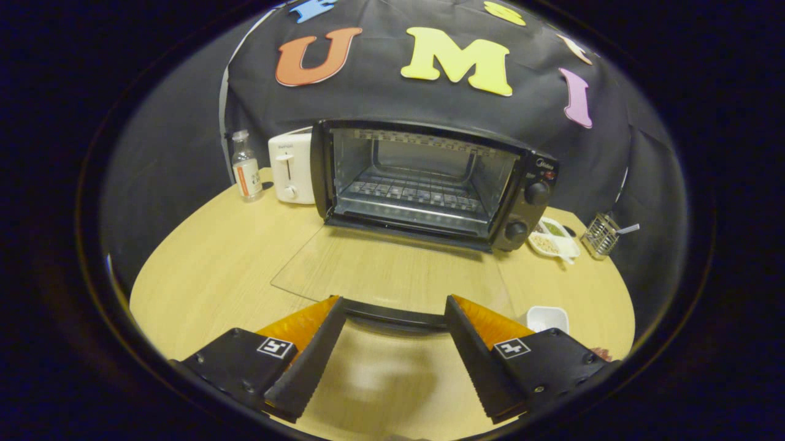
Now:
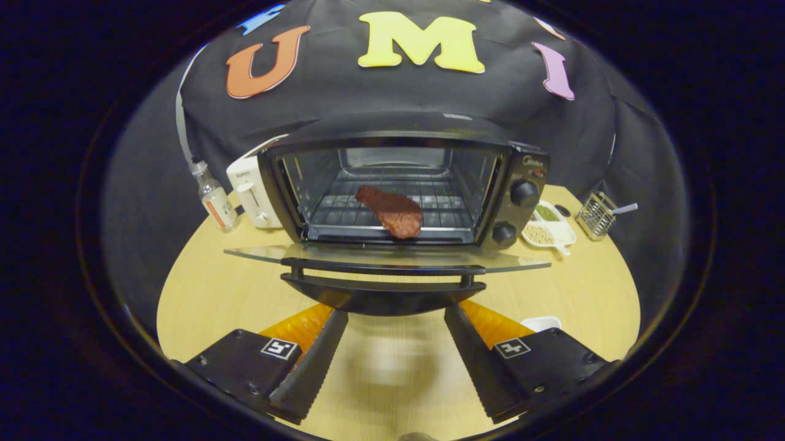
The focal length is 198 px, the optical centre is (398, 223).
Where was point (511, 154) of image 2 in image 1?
[527, 156]
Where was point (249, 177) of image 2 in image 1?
[290, 150]
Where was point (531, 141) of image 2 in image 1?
[546, 165]
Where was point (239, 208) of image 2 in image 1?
[266, 182]
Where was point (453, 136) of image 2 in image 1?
[480, 134]
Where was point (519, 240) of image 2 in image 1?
[526, 246]
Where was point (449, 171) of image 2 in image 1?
[468, 181]
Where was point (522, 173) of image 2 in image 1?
[535, 173]
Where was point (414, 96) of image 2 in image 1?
[447, 110]
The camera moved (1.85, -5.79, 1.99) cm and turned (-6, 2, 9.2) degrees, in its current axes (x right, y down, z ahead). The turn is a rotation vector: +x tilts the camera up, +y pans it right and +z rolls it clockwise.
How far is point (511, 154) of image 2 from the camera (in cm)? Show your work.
Same point in image 1: (527, 156)
Lens distortion: too large to triangulate
Estimated depth ≈ 17.0 cm
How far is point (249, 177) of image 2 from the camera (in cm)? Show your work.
Same point in image 1: (290, 150)
Lens distortion: too large to triangulate
Estimated depth ≈ 25.5 cm
